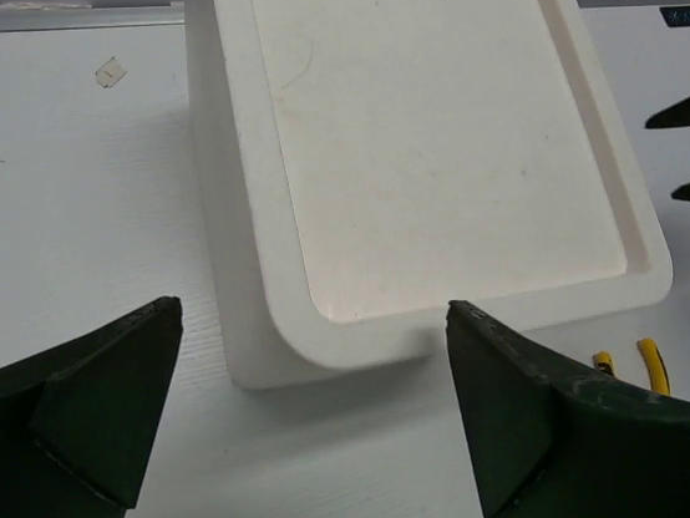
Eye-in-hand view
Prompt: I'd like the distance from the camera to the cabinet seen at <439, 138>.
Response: Approx. 22.1 cm

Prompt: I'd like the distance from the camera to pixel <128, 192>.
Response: Approx. 41.8 cm

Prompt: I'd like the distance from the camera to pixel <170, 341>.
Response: Approx. 14.1 cm

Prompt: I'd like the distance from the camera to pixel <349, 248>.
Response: Approx. 19.5 cm

